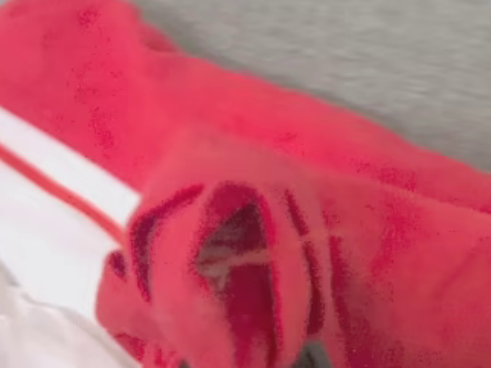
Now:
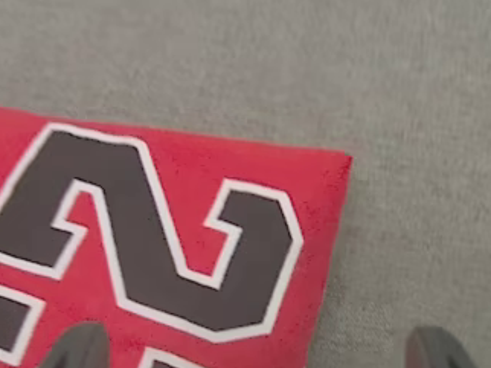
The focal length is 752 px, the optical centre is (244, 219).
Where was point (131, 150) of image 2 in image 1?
moved
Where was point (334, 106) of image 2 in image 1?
out of view
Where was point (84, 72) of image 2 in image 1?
out of view
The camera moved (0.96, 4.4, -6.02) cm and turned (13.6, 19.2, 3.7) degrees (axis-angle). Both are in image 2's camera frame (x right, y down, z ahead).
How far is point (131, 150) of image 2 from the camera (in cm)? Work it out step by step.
Match in image 1: it moved, so can't triangulate
Depth by eye ≈ 20.3 cm
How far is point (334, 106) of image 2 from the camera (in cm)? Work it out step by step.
Match in image 1: out of view, so can't triangulate
Depth by eye ≈ 25.3 cm
